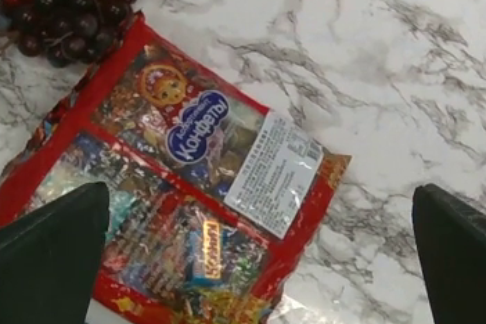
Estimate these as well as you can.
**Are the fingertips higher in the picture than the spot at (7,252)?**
Yes.

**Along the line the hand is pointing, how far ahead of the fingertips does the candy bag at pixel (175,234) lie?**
0.127 m.

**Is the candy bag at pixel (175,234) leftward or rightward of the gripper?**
Left.

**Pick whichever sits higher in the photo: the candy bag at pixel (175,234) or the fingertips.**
The fingertips.

